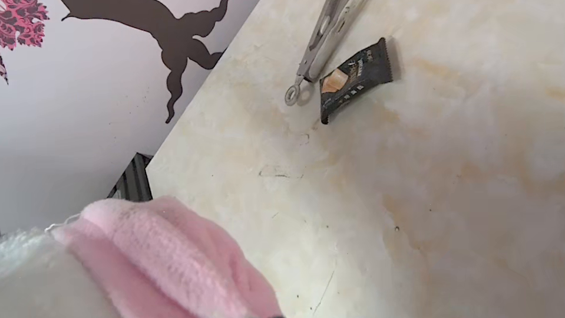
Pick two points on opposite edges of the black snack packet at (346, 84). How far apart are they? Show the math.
Actual span ~ 7.7 cm
Endpoints: (320, 102), (389, 56)
Span in the image = sqrt((389 - 320)**2 + (102 - 56)**2) = 83 px
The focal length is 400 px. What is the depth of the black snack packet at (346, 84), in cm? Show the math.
Depth = focal length * actual span / span in the image = 400 * 7.7 / 83 = 37.1 cm
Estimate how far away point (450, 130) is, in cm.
30.0
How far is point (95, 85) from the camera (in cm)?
66.4
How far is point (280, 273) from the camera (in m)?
0.36
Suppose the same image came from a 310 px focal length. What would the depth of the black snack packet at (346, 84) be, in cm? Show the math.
Depth = focal length * actual span / span in the image = 310 * 7.7 / 83 = 28.8 cm
